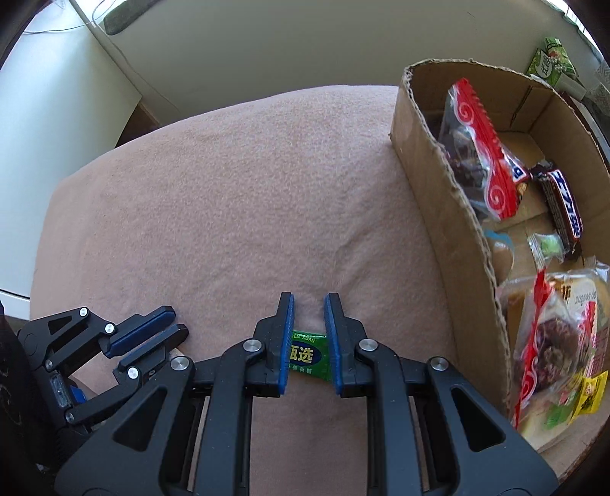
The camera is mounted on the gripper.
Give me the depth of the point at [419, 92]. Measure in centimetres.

about 10 cm

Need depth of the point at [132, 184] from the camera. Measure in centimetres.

about 18 cm

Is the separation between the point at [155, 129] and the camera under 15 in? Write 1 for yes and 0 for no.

0

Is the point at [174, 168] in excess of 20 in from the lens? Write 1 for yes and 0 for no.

0

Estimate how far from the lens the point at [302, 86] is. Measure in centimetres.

about 53 cm

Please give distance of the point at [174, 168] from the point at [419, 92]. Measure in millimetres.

about 195 mm

